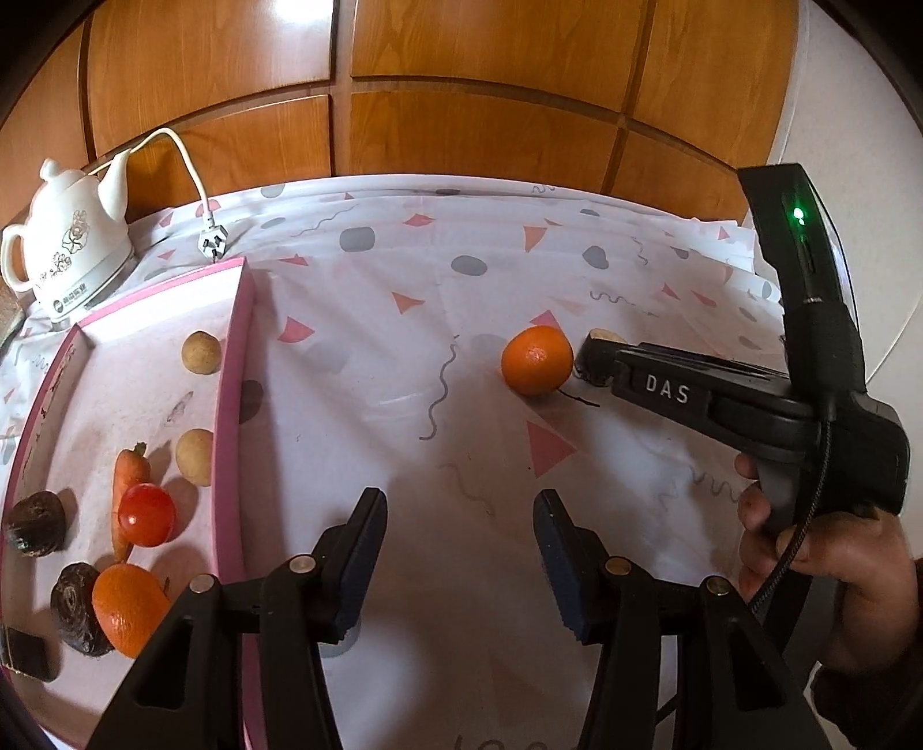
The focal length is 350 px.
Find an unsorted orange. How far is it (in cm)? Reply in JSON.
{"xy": [536, 363], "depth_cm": 18.3}
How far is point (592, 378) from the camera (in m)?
0.21
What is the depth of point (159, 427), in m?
0.15
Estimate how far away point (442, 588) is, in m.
0.12
